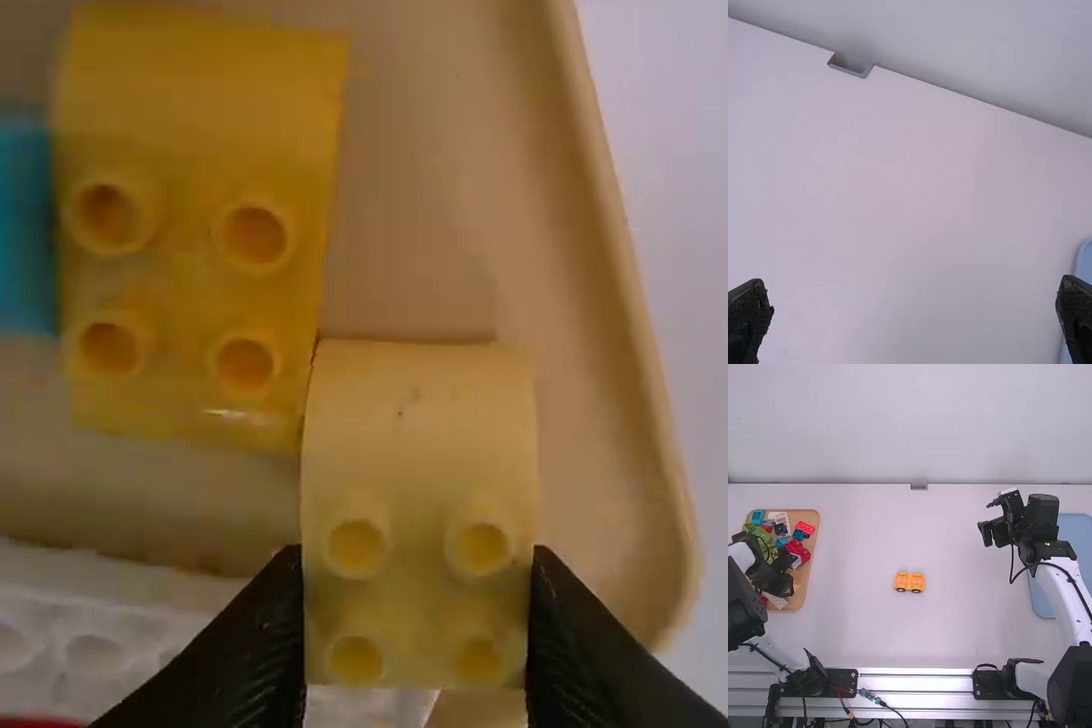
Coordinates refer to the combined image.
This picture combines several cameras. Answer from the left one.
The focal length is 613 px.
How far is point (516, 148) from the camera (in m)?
0.091
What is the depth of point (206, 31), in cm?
7.0
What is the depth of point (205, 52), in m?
0.069
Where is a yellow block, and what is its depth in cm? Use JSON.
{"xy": [420, 408], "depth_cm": 8.4}
